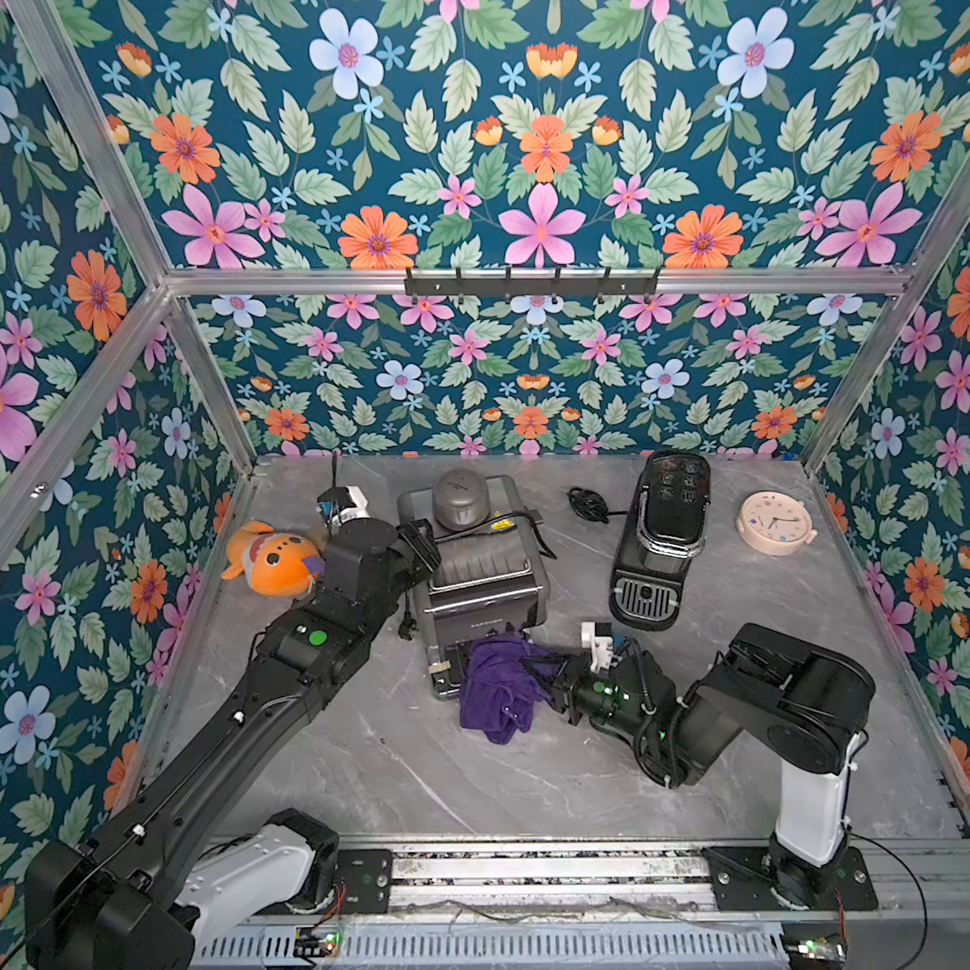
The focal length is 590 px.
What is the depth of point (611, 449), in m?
1.26
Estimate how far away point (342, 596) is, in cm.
56.2
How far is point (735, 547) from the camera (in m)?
1.09
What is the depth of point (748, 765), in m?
0.85
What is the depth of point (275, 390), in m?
1.14
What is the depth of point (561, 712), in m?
0.83
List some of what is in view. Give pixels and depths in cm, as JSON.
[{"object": "silver espresso coffee machine", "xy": [491, 579], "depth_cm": 70.1}, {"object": "orange plush toy", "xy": [271, 563], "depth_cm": 95.4}, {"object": "black capsule coffee machine", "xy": [665, 537], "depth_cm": 82.2}, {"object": "coiled black power cord", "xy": [587, 503], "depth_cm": 108.8}, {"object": "black hook rail", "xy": [458, 286], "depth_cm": 93.9}, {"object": "aluminium base rail", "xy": [920, 904], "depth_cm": 68.9}]
